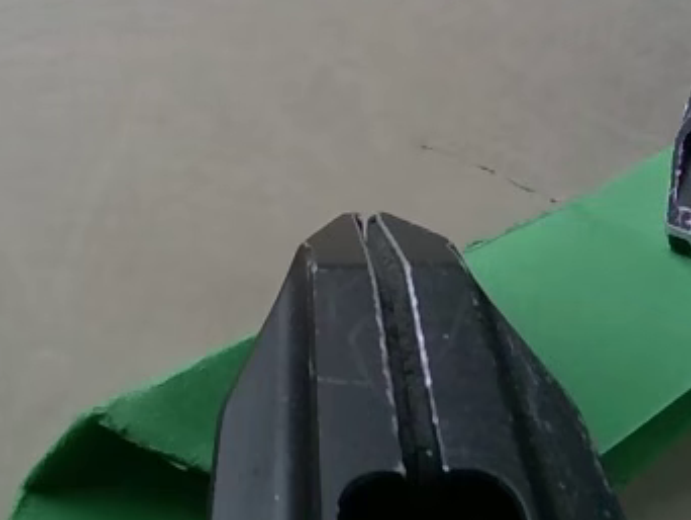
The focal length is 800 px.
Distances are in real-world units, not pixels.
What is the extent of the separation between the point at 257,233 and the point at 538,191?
0.049 metres

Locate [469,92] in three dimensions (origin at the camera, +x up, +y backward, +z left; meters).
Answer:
(0.031, -0.147, -0.023)

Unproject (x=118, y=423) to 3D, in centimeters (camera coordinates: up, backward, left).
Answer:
(-1.7, -8.3, 2.4)

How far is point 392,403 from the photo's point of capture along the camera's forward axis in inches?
2.53

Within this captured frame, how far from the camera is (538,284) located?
0.359ft

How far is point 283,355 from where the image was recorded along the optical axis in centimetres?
7.0

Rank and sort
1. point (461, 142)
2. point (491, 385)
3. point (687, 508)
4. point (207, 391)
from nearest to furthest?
point (491, 385), point (207, 391), point (687, 508), point (461, 142)

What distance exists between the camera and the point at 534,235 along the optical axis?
0.115 m

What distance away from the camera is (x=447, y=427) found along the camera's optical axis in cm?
6.2

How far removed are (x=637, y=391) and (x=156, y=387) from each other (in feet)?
0.182

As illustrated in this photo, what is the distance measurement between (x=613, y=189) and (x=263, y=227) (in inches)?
2.15

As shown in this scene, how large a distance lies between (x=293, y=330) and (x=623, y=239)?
6.2 centimetres

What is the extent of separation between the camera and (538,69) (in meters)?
0.153

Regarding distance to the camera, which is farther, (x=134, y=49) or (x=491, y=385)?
(x=134, y=49)

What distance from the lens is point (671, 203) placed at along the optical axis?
11.6 centimetres

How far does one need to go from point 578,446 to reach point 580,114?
0.095m

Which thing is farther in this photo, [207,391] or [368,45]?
[368,45]

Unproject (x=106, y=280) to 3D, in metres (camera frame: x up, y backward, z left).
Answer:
(-0.003, -0.114, 0.035)

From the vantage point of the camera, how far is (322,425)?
0.063 meters

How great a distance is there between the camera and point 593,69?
0.154 meters

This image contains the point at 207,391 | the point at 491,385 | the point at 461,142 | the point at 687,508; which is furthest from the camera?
the point at 461,142

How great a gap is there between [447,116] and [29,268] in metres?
0.076
